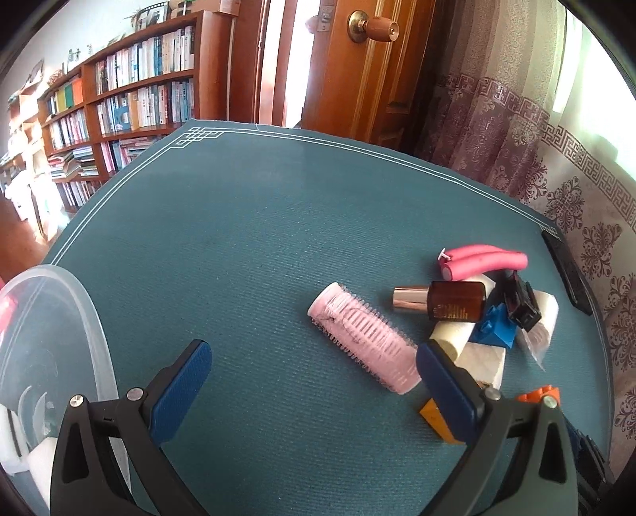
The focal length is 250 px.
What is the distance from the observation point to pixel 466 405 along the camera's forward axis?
6.0cm

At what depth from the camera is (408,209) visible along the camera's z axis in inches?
9.32

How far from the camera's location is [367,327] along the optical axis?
123 mm

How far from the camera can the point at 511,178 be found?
351mm

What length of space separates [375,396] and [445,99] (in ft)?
2.459

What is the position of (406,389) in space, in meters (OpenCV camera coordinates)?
(0.048, 0.062, 0.111)

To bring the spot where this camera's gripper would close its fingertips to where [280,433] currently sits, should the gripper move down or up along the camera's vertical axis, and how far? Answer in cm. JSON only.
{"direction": "down", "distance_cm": 4.7}

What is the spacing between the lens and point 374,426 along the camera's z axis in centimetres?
10.9

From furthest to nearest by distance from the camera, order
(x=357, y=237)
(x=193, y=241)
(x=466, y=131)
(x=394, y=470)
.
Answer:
(x=466, y=131) → (x=357, y=237) → (x=193, y=241) → (x=394, y=470)

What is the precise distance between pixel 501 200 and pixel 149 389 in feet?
1.621

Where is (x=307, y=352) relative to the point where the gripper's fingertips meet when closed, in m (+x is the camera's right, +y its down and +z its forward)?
(-0.003, 0.011, 0.002)

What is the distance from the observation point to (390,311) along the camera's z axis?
6.14 inches

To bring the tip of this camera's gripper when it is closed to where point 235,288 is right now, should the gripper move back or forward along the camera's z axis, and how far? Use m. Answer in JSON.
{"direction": "forward", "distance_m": 0.022}

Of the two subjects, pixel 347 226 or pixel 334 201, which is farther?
pixel 334 201

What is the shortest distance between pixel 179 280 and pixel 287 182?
0.480 ft

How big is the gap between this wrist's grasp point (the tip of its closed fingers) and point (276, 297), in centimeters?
3.7

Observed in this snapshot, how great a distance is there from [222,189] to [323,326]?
6.68 inches

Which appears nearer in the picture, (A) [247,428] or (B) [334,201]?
(A) [247,428]

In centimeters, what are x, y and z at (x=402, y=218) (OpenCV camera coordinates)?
(8.8, -5.2, 22.5)

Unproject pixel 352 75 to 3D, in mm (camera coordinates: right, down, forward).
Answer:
(74, -371, 348)

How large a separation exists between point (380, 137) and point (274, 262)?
59.0cm

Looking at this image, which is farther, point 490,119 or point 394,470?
point 490,119

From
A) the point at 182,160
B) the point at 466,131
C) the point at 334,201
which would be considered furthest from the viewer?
the point at 466,131

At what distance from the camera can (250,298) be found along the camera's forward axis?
0.490 ft

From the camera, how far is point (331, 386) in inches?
4.79

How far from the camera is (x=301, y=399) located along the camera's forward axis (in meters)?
0.115

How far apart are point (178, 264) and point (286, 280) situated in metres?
0.080
